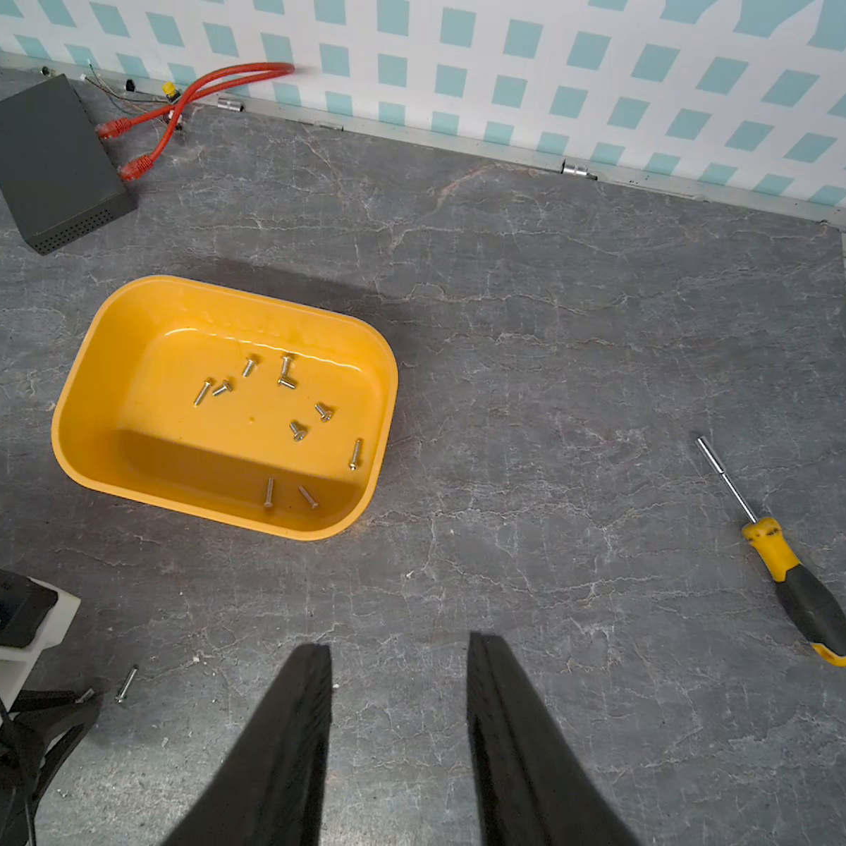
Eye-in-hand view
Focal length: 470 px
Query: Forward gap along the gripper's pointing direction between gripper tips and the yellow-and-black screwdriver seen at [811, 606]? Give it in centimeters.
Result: Approximately 20.2 cm.
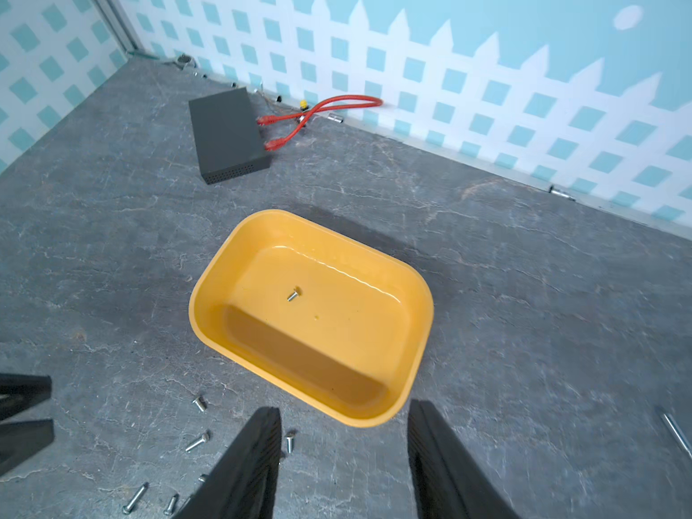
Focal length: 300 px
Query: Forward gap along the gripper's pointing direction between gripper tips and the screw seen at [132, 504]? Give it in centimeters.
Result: Approximately 10.0 cm.
